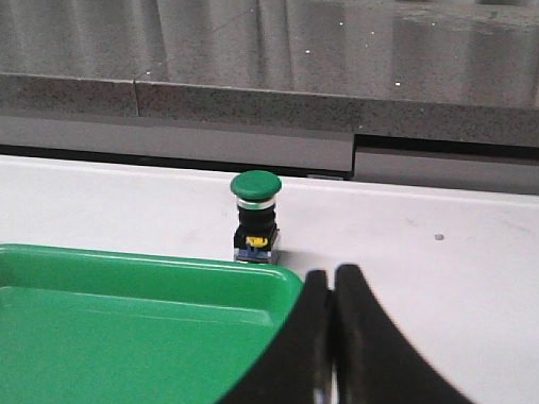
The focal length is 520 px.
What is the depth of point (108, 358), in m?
0.333
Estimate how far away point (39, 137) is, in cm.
58.1
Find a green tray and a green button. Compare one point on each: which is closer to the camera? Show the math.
Green tray: at (111, 340), depth ≈ 34.6 cm
Green button: at (257, 184), depth ≈ 39.0 cm
Depths: 34.6 < 39.0
Closer to the camera: green tray
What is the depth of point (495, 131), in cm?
50.6
